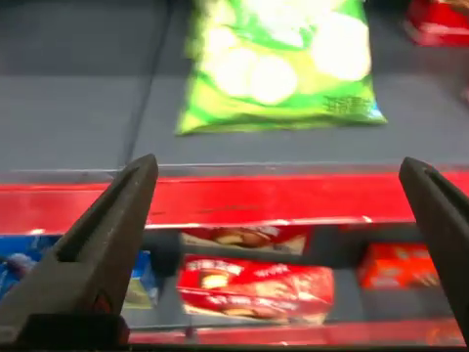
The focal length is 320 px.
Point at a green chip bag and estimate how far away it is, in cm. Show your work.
Location: (277, 50)
Endpoints: (195, 66), (370, 59)
Size in the image = √((370 - 195)² + (66 - 59)²) = 175 px
Physical size ≈ 13.7 cm
Distance from the camera = focal length × physical size / size in the image = 320 × 13.7 / 175 = 25.1 cm
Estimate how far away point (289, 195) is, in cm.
25.0
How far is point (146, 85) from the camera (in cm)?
31.3
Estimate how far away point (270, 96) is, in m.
0.24
